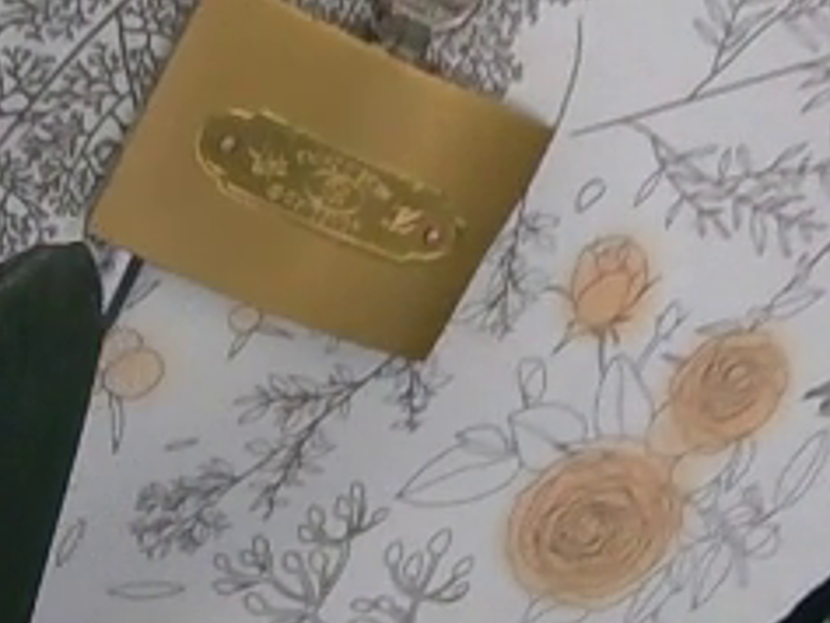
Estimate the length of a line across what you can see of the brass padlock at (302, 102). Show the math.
True span ≈ 6.5 cm
Edges: (180, 41), (512, 207)
Apparent span = √((512 − 180)² + (207 − 41)²) = 371 px
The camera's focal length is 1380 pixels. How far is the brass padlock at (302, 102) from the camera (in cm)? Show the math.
Distance = focal length × true span / apparent span = 1380 × 6.5 / 371 = 24.2 cm
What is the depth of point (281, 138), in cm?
22.9
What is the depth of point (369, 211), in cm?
23.6
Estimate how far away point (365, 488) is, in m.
0.27
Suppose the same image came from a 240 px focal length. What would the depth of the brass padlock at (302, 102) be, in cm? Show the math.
Distance = focal length × true span / apparent span = 240 × 6.5 / 371 = 4.2 cm
